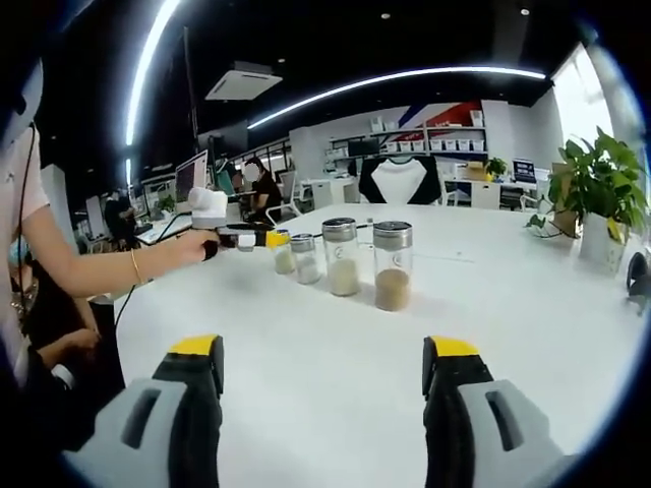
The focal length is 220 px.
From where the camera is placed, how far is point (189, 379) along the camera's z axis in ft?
0.20

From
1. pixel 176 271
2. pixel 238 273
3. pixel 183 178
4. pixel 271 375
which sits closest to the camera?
pixel 271 375

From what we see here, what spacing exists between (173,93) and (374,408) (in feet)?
12.85

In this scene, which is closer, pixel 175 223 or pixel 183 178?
pixel 175 223

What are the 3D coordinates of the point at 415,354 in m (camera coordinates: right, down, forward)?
(0.108, 0.130, 0.208)

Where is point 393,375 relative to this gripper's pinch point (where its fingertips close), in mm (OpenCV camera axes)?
(63, 86, 59)

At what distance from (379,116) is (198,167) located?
17.287ft

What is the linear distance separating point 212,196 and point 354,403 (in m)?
0.36

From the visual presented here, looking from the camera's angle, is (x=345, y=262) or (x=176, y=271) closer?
(x=345, y=262)

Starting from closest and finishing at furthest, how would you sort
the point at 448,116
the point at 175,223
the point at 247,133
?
1. the point at 175,223
2. the point at 247,133
3. the point at 448,116

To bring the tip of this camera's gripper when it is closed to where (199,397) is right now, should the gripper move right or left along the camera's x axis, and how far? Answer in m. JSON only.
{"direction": "left", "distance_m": 0.056}

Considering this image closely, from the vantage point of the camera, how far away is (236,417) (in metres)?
0.15

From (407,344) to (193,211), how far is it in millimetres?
384

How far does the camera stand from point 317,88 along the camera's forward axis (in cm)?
354.6

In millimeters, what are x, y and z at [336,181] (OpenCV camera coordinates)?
(227, -1047, 3537)

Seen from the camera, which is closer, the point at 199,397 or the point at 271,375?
the point at 199,397

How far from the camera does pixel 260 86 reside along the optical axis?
102.76 inches

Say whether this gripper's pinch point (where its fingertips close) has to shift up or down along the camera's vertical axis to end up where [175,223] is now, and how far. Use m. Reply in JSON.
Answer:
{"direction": "up", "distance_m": 0.133}

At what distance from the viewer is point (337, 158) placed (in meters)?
5.40

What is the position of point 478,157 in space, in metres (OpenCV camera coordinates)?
(3.273, -1.807, 3.349)

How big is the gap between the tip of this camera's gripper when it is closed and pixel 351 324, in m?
0.17

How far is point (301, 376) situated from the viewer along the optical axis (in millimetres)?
203

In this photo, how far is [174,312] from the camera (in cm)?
33.5

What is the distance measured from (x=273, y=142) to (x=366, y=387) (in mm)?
6132

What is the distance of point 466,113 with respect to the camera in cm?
329.2

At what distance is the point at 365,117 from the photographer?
479.3 cm

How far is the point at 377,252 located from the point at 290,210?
205.1 centimetres
